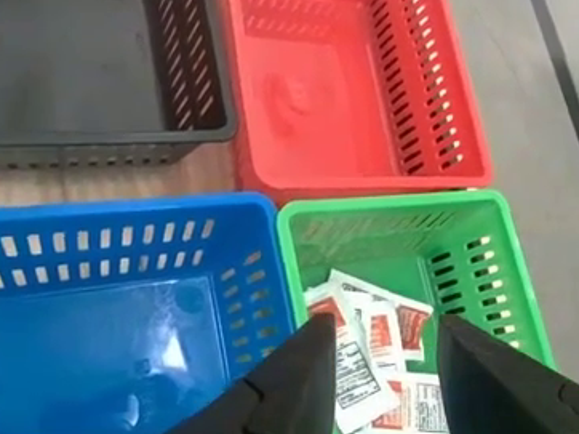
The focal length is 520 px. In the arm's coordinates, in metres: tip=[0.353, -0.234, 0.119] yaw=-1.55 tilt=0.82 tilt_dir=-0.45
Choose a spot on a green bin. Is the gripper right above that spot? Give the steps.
Green bin: at (466, 252)
Spot straight below the gripper: (229, 383)
Gap right in the picture ~ 0.104 m
Gap up in the picture ~ 0.063 m
Picture right, in the arm's axes = (cos(yaw), sin(yaw)) = (cos(-1.55), sin(-1.55)) = (0.021, -1.000)
Picture up, in the arm's axes = (-sin(yaw), cos(yaw)) = (1.000, 0.021)
Move = gap right * picture right + gap up * picture up = 0.104 * (0.021, -1.000) + 0.063 * (1.000, 0.021) = (0.065, -0.103) m
New position = tip + move = (0.353, -0.234) + (0.065, -0.103) = (0.418, -0.337) m
Length of the move = sqrt(0.065**2 + (-0.103)**2) = 0.122 m
Lined up (within 0.02 m)? 0.122 >= 0.02, so no
